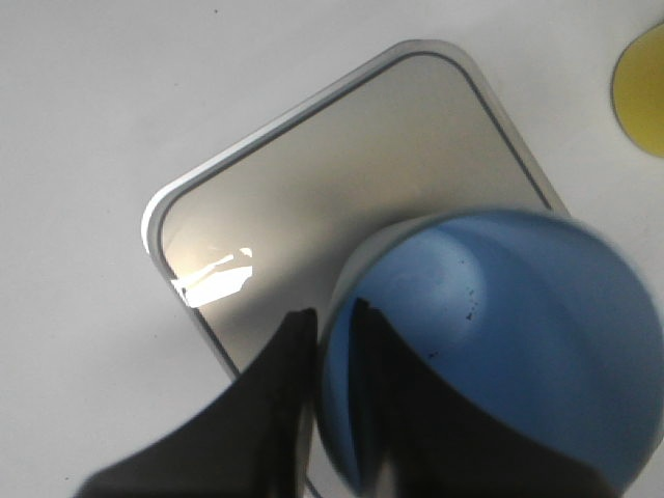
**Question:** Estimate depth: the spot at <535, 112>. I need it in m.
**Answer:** 0.229 m

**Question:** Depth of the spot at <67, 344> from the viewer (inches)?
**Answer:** 8.2 in

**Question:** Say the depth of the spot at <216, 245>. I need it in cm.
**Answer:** 18.0 cm

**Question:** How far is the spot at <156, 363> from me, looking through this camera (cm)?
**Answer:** 21.2 cm

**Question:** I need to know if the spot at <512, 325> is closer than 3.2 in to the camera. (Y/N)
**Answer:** N

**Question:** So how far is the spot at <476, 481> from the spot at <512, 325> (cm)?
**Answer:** 12.2 cm

